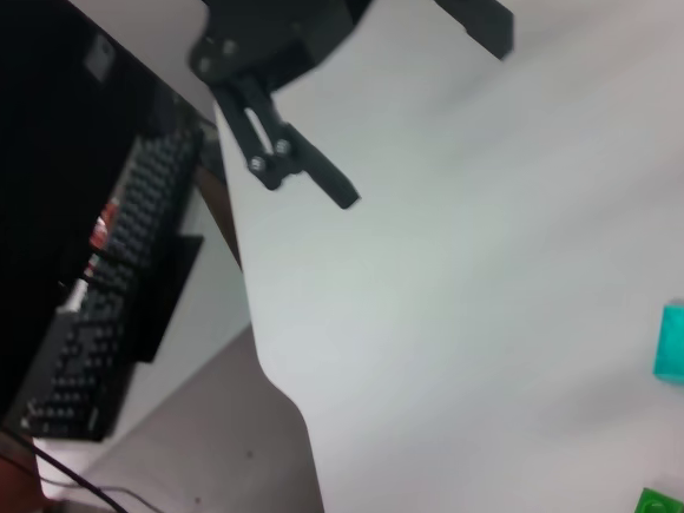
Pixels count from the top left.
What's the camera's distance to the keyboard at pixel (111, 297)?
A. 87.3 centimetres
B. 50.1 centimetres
A.
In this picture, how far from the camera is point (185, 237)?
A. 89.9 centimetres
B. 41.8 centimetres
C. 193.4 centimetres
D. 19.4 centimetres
A.
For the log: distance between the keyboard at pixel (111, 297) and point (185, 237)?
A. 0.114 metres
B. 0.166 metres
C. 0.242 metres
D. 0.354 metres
A.
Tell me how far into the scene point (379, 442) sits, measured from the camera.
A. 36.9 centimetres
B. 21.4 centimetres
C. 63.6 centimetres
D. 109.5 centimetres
A.
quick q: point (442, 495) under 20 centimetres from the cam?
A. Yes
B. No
B.
